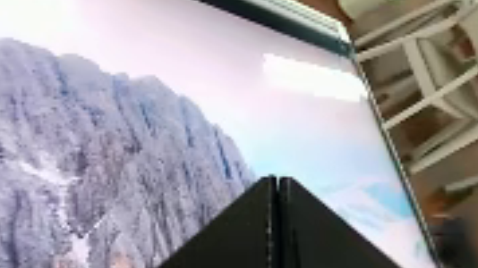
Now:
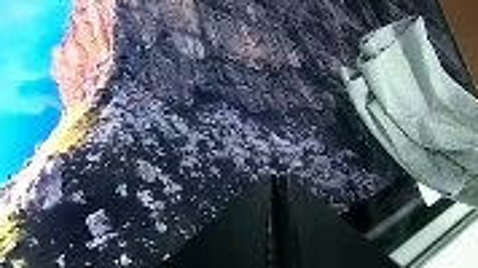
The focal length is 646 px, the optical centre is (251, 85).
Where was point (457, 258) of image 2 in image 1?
out of view
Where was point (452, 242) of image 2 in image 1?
out of view
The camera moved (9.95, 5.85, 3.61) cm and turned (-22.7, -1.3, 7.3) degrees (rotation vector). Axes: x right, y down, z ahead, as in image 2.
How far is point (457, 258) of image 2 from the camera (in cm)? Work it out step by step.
Same point in image 1: out of view, so can't triangulate
Depth by eye ~ 92.0 cm
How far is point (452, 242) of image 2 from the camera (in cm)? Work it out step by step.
Same point in image 1: out of view, so can't triangulate
Depth by eye ~ 92.6 cm
